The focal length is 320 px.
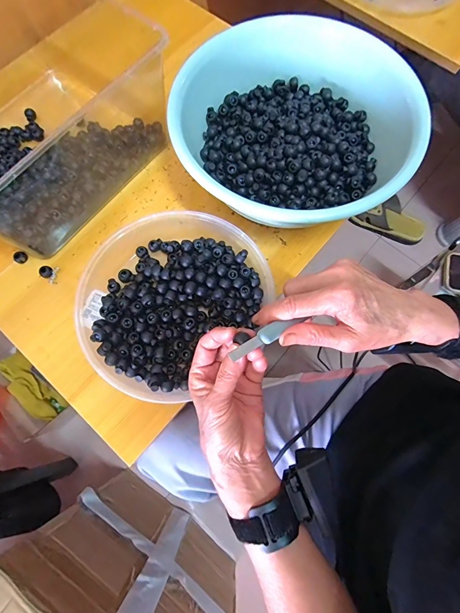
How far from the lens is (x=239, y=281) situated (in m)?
0.391

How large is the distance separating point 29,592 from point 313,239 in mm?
530

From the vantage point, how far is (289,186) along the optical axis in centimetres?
40.4

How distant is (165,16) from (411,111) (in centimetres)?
46.6

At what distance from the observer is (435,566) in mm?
205

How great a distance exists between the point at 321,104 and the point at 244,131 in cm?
11.3

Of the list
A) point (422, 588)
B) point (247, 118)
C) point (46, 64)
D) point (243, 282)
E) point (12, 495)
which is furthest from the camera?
point (12, 495)

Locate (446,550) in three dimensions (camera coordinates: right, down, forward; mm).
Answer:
(137, 154, 202)

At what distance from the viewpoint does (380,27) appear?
1.832 ft

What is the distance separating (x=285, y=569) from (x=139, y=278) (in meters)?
0.330

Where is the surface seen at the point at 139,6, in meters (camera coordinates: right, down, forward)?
(-0.157, -0.523, 0.556)

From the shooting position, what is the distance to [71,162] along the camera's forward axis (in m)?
0.428

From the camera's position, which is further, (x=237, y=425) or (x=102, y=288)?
(x=102, y=288)

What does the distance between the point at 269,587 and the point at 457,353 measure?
0.824ft

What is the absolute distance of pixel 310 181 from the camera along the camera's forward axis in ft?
1.315

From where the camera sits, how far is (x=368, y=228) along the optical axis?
97.0cm

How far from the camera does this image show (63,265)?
0.428 meters

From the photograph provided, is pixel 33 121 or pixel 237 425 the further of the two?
pixel 33 121

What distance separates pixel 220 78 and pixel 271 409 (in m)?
0.448

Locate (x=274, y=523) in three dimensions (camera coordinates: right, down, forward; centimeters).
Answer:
(3.6, 17.5, 25.8)

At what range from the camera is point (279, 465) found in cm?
39.0

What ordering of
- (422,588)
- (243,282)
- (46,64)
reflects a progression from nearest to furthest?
(422,588) → (243,282) → (46,64)

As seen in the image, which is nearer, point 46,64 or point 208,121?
point 208,121
